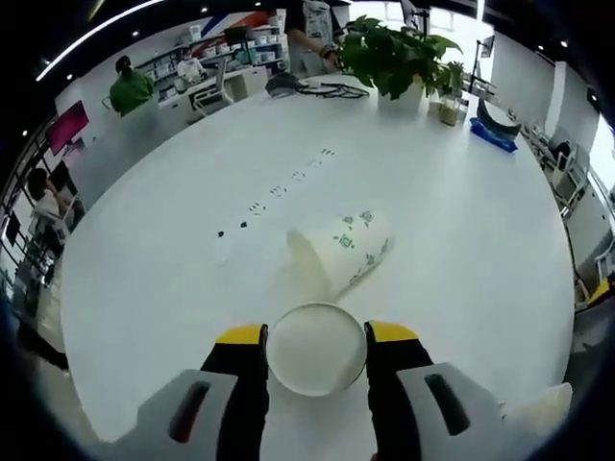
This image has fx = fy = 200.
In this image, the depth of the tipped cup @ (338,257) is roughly 15 cm.
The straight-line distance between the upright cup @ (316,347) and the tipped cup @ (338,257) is 7 cm.
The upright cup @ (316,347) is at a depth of 9 cm.
